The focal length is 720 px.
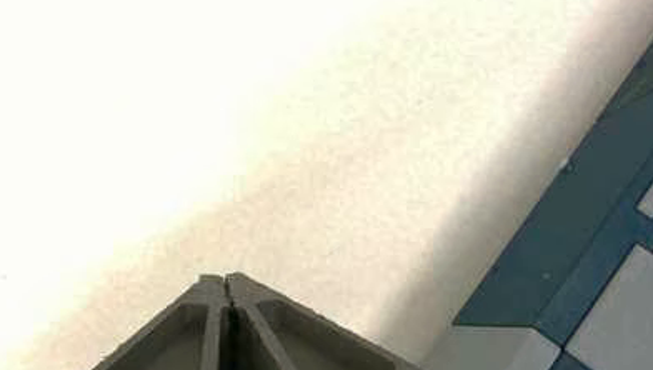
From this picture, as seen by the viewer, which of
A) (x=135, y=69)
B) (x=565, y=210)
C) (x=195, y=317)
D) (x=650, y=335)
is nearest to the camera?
(x=195, y=317)

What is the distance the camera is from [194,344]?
0.10 m

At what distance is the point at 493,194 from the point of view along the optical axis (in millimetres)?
320

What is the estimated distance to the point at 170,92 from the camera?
1.010ft

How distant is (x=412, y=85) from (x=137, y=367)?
0.25m

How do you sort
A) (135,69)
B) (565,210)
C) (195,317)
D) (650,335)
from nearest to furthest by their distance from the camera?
(195,317) → (650,335) → (565,210) → (135,69)

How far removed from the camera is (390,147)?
1.041ft

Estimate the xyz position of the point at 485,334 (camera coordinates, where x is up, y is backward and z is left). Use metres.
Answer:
(-0.049, -0.252, -0.050)

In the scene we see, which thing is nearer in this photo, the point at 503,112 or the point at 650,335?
the point at 650,335

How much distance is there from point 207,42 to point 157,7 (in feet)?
0.09

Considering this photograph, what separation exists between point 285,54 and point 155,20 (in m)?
0.06

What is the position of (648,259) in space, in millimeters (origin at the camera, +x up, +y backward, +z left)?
(-21, -229, -90)

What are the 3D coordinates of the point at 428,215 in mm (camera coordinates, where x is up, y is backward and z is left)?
(-13, -314, -40)

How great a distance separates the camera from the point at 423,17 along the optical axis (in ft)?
1.08

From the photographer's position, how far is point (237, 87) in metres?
0.31

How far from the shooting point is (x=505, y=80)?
12.99 inches

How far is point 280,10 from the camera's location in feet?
1.05

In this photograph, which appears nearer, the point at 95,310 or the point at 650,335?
the point at 650,335

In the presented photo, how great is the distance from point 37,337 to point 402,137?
0.17 meters

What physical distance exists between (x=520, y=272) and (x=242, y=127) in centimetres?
12.3

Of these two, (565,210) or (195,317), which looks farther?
(565,210)

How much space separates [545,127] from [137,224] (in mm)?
177

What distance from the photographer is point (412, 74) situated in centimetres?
32.5
